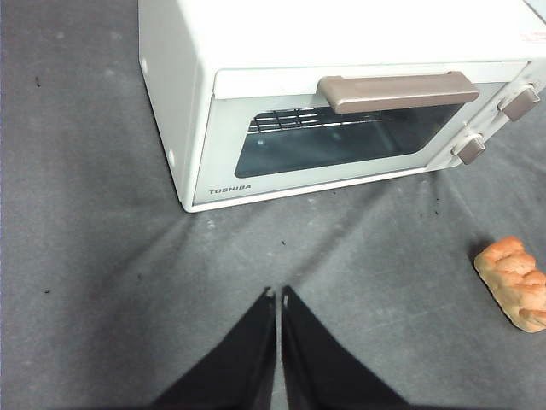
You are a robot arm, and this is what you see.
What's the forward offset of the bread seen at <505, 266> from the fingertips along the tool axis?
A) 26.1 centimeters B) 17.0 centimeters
A) 26.1 centimeters

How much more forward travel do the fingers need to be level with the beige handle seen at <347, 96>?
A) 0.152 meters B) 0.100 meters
A) 0.152 meters

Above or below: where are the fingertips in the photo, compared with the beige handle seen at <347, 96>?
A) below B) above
A) below

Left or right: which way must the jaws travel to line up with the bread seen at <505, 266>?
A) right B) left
A) right

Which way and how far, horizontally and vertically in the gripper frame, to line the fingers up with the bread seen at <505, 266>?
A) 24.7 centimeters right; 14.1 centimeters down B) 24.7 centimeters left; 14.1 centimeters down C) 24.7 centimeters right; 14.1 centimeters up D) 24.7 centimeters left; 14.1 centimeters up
A) 24.7 centimeters right; 14.1 centimeters down

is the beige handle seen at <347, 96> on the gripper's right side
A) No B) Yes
B) Yes

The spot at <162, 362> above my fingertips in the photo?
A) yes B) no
B) no

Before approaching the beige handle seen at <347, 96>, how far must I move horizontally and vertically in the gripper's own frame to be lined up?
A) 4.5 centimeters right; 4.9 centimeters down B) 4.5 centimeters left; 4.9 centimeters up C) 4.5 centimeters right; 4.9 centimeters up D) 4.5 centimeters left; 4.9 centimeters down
C) 4.5 centimeters right; 4.9 centimeters up

